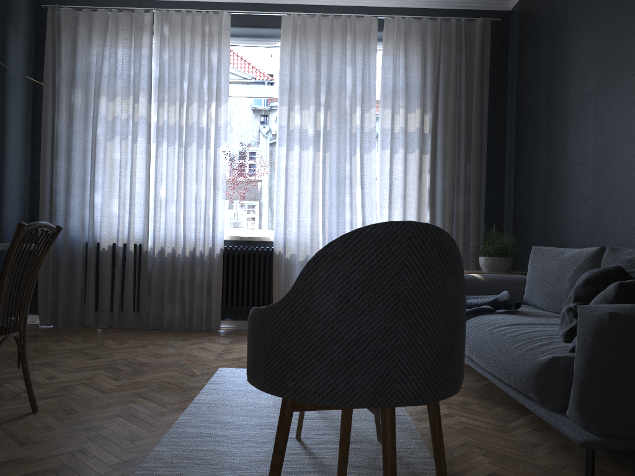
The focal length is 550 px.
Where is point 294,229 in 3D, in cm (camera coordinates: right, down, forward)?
(-20, -15, 478)

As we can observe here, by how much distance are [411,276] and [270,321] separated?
386 mm

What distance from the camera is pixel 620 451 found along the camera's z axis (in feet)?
6.86

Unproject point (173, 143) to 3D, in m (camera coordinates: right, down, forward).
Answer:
(-1.25, -0.89, 4.75)

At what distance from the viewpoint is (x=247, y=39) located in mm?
5155

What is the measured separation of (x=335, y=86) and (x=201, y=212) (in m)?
1.60

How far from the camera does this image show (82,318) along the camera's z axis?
4805mm

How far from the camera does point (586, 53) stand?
3.53 m

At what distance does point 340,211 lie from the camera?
472 centimetres

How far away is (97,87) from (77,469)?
382 centimetres

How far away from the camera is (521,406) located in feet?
8.79

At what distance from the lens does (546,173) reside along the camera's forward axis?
161 inches

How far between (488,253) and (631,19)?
1.72 meters

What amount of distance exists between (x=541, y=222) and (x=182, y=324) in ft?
10.0

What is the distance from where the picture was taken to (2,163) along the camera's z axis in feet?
14.9

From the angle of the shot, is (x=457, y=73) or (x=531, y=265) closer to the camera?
(x=531, y=265)

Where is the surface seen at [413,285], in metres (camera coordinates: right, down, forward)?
(0.23, 0.09, 1.33)

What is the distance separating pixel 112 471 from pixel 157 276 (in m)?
3.11

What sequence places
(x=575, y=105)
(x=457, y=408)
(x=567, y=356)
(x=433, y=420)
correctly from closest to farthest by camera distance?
(x=433, y=420) < (x=567, y=356) < (x=457, y=408) < (x=575, y=105)

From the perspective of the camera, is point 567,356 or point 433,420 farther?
point 567,356

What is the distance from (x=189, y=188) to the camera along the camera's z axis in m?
4.74

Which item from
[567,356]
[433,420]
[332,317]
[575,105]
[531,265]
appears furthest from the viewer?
[575,105]

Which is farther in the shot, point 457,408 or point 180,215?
point 180,215
